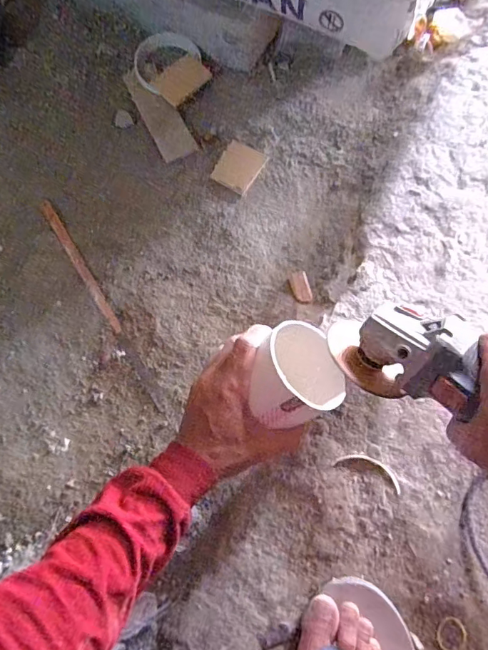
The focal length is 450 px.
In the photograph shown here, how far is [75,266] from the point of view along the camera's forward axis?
0.568 m

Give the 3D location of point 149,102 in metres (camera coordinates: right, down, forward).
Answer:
(-0.129, -0.303, 0.615)

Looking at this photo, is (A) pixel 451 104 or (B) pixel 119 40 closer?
(A) pixel 451 104

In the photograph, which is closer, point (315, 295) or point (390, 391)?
point (390, 391)

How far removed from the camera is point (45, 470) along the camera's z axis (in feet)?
1.692

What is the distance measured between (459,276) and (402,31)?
292 mm

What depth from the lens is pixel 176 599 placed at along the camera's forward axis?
1.501ft

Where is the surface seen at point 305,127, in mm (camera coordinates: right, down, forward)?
(82, -267, 608)

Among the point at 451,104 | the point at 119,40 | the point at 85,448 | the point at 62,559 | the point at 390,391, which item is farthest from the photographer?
the point at 119,40

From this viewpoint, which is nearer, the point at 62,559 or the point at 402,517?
the point at 62,559

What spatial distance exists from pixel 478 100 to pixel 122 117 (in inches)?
18.32

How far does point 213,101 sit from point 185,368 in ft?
1.201

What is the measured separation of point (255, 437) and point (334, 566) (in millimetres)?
171

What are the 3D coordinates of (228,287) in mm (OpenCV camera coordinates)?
(-19, -46, 558)

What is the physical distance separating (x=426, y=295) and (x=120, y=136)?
1.465 ft

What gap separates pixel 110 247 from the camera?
572mm

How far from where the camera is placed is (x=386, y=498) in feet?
1.514

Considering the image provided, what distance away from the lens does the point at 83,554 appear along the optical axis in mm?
324

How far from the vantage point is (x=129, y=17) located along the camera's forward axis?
2.067ft

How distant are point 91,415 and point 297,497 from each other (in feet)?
0.825

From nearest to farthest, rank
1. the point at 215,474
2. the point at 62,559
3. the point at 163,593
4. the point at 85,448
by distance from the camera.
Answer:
the point at 62,559, the point at 215,474, the point at 163,593, the point at 85,448

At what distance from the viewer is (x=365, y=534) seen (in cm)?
45.3

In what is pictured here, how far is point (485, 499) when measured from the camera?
18.15 inches
